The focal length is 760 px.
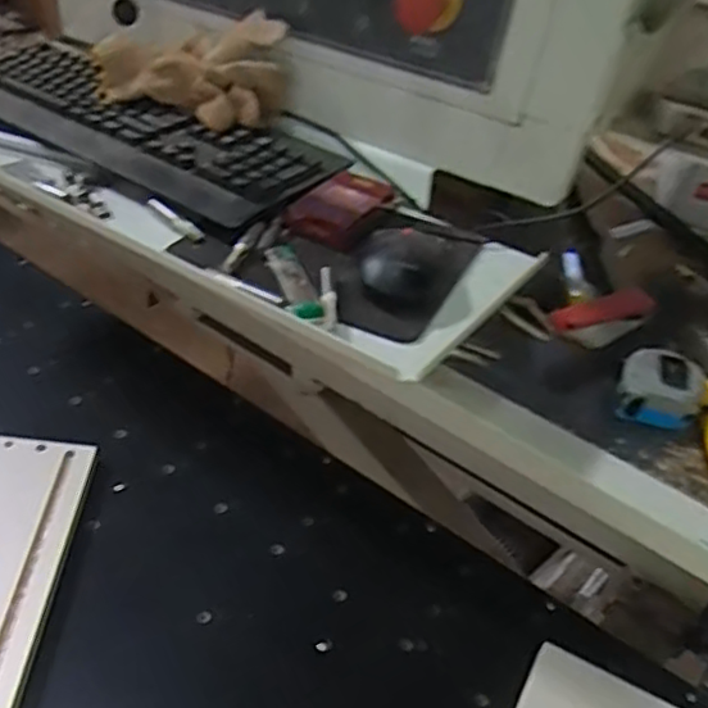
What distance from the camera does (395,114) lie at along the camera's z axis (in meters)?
0.761

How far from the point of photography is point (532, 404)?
67.4 cm

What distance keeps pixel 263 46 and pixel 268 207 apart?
0.650 ft

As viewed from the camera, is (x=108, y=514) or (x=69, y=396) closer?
(x=108, y=514)

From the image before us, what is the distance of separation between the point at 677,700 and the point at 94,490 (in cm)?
53.6

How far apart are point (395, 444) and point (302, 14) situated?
70.9 centimetres

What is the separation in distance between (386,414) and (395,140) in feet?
1.444

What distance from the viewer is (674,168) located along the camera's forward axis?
988mm

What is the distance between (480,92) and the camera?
67.6 centimetres

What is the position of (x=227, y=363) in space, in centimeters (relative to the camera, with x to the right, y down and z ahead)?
(-29.0, 2.5, 169.9)

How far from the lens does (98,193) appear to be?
2.272ft

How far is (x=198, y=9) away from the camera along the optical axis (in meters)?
0.796

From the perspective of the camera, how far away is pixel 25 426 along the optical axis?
740 mm

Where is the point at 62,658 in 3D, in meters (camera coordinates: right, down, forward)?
(-0.230, 0.239, 0.547)

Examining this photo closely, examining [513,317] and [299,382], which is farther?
[299,382]

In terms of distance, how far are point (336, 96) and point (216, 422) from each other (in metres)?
0.334

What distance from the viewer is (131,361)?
0.843 m

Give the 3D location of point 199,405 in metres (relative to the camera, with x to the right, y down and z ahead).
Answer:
(-0.168, 0.057, 0.801)

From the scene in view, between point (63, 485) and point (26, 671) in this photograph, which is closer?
point (26, 671)

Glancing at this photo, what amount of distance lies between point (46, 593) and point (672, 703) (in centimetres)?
51.7

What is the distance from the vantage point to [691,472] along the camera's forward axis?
636mm

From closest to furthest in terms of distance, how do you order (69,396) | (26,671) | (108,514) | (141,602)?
(26,671)
(141,602)
(108,514)
(69,396)

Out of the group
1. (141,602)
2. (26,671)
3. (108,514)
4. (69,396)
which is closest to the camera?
(26,671)
